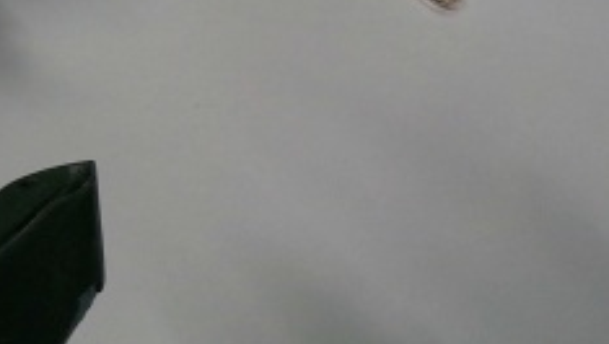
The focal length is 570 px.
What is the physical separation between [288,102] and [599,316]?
0.414ft

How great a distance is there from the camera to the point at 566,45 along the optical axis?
0.642 feet

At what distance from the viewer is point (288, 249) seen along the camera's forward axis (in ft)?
0.590

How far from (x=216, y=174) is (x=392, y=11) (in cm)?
9.9

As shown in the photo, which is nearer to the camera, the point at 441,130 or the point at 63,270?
the point at 63,270

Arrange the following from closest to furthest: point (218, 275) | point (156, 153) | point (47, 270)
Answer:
point (47, 270) → point (218, 275) → point (156, 153)

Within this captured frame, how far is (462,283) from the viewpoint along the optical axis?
15.9cm

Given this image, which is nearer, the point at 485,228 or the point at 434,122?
the point at 485,228

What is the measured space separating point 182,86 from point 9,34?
12.9 cm

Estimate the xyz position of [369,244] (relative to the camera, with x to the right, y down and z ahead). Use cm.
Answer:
(2.0, 2.2, 17.4)

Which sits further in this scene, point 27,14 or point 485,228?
point 27,14

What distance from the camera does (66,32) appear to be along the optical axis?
0.287 metres

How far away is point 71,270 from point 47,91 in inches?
8.58

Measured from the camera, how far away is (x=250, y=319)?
0.559ft

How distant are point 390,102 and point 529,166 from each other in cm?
5.4

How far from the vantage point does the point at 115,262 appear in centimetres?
19.5

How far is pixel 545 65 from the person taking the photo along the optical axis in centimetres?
19.3

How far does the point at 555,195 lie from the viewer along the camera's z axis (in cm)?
16.6

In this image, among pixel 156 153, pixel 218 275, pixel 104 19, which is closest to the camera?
pixel 218 275

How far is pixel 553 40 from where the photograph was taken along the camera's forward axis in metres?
0.199

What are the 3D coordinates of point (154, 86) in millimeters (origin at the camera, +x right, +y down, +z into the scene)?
(-65, -37, 243)

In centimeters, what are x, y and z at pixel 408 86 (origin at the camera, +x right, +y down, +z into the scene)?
(3.8, -3.2, 20.5)

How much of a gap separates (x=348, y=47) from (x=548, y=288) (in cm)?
11.9
